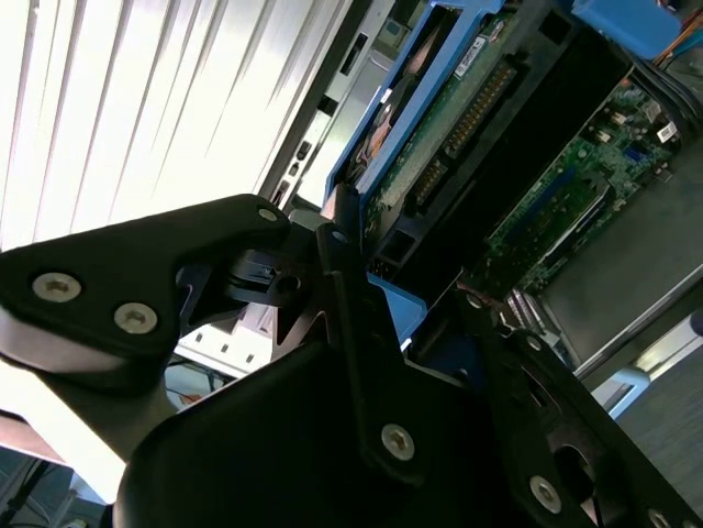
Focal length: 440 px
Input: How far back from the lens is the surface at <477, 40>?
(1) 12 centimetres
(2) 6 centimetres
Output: 1
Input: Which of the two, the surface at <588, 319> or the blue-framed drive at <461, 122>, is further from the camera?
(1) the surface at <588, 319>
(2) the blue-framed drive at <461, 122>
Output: 1
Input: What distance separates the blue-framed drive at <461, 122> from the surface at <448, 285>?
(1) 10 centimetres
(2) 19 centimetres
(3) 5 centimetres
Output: 3
